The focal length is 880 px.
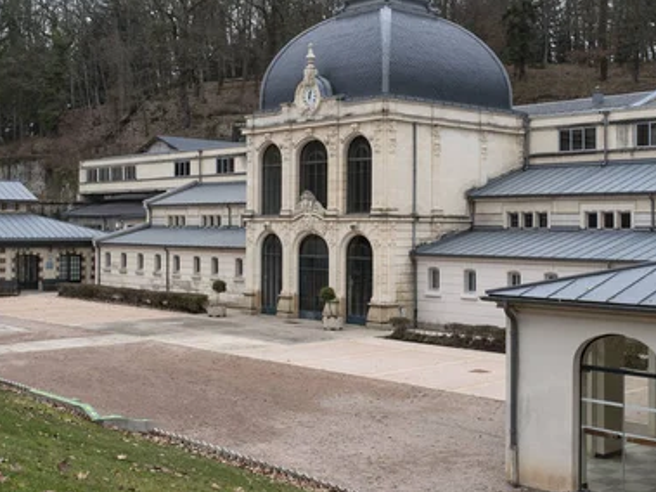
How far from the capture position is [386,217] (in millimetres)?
43310

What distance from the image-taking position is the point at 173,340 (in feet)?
131

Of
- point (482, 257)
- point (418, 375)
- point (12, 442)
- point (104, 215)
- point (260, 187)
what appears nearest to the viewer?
point (12, 442)

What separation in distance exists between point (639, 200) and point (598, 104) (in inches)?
462

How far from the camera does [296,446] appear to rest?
69.9 ft

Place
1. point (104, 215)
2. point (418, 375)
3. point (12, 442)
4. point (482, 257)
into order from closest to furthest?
point (12, 442), point (418, 375), point (482, 257), point (104, 215)

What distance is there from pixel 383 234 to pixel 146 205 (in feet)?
89.6

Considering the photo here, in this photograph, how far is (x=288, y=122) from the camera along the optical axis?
1877 inches

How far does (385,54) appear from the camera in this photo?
144 feet

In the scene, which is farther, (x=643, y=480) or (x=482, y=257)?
(x=482, y=257)

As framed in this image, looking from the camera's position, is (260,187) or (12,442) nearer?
(12,442)

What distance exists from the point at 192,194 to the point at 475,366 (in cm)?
3498

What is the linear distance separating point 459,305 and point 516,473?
80.2ft

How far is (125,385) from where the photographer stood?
28.7 m

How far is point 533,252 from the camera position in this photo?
128 ft

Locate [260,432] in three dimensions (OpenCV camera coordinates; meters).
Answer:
(-1.71, 4.72, 22.69)

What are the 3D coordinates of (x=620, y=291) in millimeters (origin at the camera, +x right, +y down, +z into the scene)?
(5475, 857, 16501)

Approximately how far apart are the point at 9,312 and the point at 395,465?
3756 centimetres

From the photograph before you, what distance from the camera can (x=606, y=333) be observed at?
16425 mm

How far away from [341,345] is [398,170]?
988cm

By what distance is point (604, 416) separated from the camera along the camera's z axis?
1946 centimetres

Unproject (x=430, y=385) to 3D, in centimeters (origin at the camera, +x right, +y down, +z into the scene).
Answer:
(333, 454, 2897)
